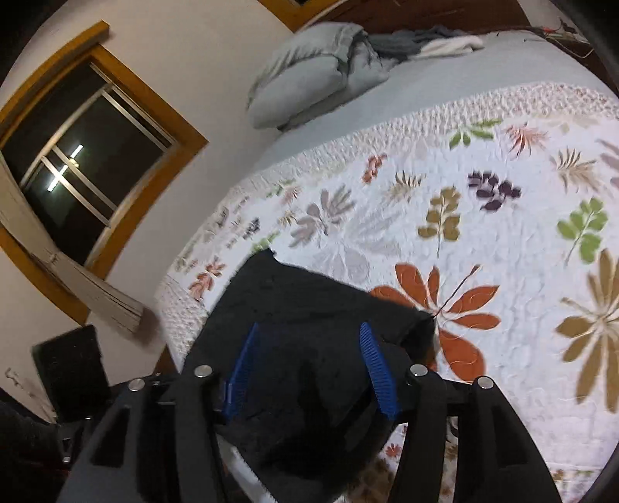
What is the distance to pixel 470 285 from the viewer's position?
6.92 inches

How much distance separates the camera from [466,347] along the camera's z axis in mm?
148

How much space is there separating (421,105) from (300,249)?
506 millimetres

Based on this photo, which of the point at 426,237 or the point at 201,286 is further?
the point at 201,286

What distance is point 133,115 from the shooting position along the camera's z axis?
1228mm

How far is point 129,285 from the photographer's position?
1.33 m

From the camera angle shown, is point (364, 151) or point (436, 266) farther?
point (364, 151)

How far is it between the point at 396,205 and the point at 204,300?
491 mm

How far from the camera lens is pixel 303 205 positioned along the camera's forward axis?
56.8cm

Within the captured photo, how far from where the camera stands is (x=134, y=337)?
1357mm

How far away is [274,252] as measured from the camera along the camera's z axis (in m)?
0.51

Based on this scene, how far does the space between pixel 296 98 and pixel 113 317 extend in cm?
168.5

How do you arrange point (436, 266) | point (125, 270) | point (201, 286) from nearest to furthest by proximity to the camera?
point (436, 266) → point (201, 286) → point (125, 270)

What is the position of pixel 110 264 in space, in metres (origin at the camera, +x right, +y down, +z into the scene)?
(-1.388, 0.005, 1.232)

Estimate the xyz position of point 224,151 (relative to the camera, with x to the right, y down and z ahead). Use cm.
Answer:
(-69.2, -92.7, 172.1)

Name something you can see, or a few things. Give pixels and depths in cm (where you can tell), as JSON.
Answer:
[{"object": "window", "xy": [77, 178]}, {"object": "quilt", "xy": [464, 194], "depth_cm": 23.8}, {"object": "pants", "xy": [310, 310]}]

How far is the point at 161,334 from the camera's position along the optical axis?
1499 mm

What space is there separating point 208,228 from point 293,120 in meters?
0.76
